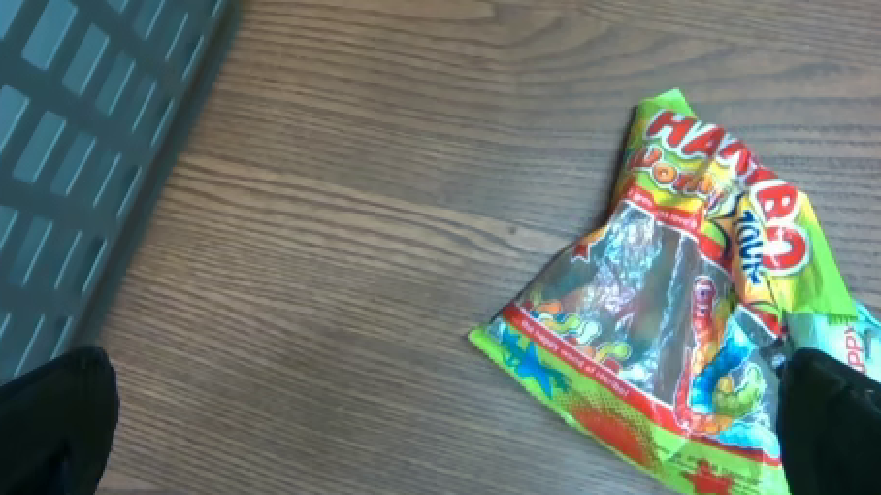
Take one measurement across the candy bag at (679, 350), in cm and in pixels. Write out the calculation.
True size ~ 13.4 cm
Edges: (609, 446), (796, 193)
Size in the image = sqrt((796 - 609)**2 + (446 - 193)**2) = 315 px
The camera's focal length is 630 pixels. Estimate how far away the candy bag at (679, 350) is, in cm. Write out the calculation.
Depth = focal length * true size / size in the image = 630 * 13.4 / 315 = 26.8 cm
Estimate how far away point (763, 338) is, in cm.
25.5
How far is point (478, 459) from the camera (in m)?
0.290
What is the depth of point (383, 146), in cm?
34.2
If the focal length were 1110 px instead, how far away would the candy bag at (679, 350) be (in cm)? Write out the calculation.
Depth = focal length * true size / size in the image = 1110 * 13.4 / 315 = 47.2 cm
